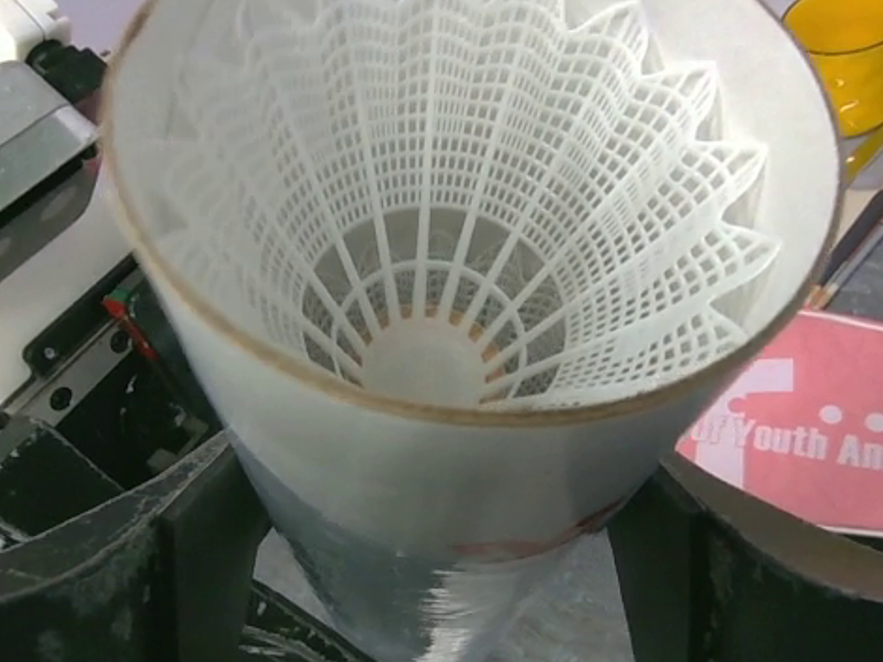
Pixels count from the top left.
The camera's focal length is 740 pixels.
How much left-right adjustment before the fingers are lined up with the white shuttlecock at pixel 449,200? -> 0.1 inches to the right
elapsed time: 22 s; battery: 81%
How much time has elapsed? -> The elapsed time is 22 seconds.
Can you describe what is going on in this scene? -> A gripper with dark fingers is around a pale tube, and the camera looks down into its open end, where there is a white netted shuttlecock. Around it are a pink item with white lettering, something yellow at the upper right, and some white and black equipment on the left.
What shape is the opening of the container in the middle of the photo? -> The opening is round.
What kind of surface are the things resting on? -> They seem to be on a cluttered grey surface, though only parts of it can be seen.
